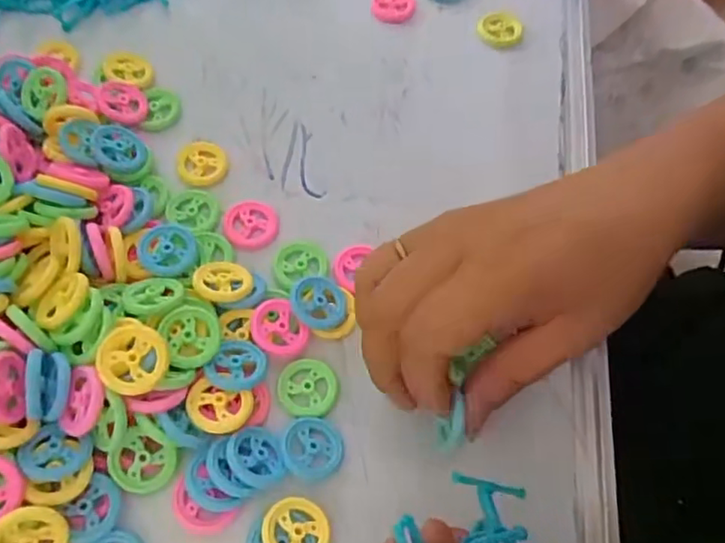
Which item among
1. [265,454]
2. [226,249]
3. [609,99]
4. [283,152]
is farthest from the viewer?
[609,99]

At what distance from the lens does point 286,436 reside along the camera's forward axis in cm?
26.9

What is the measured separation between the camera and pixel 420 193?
35.5 cm

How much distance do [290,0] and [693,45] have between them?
500 millimetres

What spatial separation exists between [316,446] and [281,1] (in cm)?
30.3

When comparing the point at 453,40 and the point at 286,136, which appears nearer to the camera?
the point at 286,136

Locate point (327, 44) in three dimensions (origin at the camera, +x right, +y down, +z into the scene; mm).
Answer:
(-24, -146, 397)

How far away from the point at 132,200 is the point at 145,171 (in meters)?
0.023

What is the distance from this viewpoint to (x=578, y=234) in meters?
0.224

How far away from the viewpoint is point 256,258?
0.320 meters

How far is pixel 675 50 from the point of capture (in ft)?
2.315

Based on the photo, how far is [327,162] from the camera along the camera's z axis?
14.18 inches

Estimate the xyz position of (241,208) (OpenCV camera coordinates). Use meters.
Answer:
(-0.068, -0.035, 0.334)

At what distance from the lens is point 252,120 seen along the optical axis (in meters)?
0.373

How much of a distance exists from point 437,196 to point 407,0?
16.6cm

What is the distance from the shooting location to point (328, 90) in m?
0.383

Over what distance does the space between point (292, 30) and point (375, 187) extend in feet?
0.438

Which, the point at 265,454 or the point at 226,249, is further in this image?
the point at 226,249

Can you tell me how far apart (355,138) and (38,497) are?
0.851 feet

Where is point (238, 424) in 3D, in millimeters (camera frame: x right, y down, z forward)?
(-56, 69, 260)

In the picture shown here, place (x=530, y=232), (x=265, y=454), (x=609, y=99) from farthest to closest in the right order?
(x=609, y=99), (x=265, y=454), (x=530, y=232)

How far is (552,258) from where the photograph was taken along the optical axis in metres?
0.221

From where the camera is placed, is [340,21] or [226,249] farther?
[340,21]
